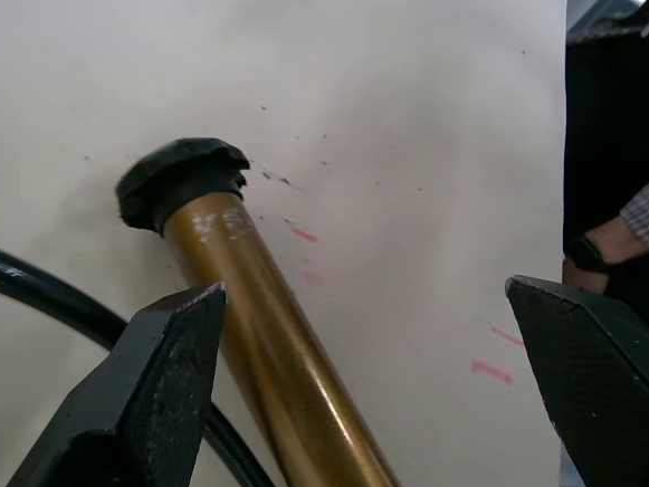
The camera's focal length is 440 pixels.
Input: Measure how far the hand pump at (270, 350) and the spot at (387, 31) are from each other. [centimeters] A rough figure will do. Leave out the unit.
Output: 22
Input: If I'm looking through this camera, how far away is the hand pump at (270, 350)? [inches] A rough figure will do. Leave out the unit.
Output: 5
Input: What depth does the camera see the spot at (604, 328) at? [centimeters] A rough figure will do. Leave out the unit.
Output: 7
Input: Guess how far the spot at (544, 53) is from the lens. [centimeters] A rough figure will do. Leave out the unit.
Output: 32
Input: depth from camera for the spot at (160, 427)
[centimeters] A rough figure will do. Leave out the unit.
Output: 6
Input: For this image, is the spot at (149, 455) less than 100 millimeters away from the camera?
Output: Yep
